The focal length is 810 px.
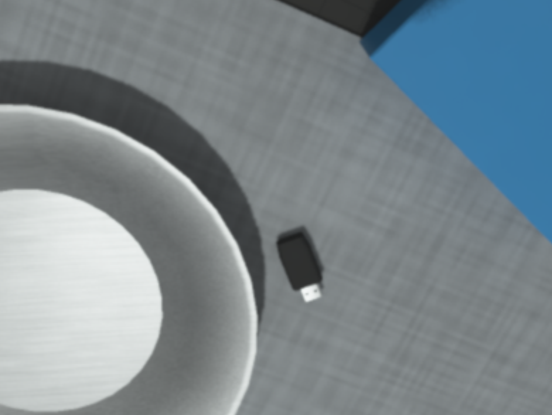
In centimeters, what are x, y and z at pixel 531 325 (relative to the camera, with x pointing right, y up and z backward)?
(10.7, -4.9, -34.2)

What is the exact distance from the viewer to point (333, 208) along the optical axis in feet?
1.052

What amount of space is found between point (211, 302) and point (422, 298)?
87 millimetres

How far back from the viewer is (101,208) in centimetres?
31.3

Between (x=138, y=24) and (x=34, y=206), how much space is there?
3.18 inches

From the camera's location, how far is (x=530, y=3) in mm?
264

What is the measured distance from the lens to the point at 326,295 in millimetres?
335

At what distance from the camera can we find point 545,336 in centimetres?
34.4

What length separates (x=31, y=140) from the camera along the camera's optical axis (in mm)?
291

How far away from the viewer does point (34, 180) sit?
30.7cm

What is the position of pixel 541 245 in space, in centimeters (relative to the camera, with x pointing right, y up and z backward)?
(10.7, -1.5, -32.9)

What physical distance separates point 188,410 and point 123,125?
0.119m

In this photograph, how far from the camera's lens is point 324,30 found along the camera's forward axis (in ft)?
0.966
